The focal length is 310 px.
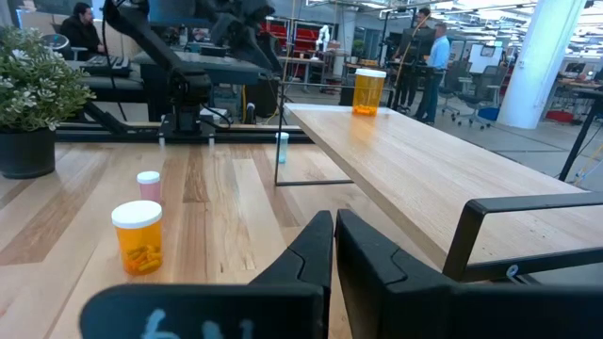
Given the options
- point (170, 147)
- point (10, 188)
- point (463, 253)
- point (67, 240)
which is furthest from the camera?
point (170, 147)

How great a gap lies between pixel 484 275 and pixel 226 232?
317 mm

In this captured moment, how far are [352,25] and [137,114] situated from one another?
3.645 m

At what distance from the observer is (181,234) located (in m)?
0.388

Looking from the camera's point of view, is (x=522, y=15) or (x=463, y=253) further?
(x=522, y=15)

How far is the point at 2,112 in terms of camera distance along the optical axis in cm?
39.7

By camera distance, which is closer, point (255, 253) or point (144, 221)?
point (144, 221)

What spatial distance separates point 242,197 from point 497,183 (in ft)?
1.179

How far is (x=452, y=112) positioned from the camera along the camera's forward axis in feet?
14.281

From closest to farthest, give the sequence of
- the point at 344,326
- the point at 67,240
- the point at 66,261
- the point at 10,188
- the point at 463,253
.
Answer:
1. the point at 463,253
2. the point at 344,326
3. the point at 66,261
4. the point at 67,240
5. the point at 10,188

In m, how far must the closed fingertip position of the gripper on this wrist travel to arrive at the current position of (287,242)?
0.300

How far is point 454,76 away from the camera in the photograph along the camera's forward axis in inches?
162.52

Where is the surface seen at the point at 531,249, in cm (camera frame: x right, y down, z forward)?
(12.6, 4.3, 16.6)

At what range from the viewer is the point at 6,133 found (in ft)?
1.423

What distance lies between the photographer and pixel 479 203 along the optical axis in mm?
141

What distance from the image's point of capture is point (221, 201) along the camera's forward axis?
0.481 meters

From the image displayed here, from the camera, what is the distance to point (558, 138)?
3952 mm

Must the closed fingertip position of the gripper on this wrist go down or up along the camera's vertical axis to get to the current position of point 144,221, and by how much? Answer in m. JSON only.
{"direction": "down", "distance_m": 0.030}

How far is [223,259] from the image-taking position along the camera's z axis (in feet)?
1.163

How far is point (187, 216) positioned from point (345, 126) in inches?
9.95

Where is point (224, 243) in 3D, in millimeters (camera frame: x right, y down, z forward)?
(-99, 90, 383)

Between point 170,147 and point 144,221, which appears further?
point 170,147

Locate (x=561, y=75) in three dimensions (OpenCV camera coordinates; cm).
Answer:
(334.7, -125.1, 392.6)

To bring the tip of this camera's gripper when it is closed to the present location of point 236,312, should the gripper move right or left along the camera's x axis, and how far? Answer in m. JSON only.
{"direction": "left", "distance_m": 0.018}

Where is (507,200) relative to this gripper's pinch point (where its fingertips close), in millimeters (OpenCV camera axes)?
(89, -5, 38)

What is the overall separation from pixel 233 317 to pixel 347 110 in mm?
482

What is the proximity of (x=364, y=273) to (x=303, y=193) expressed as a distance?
0.465m
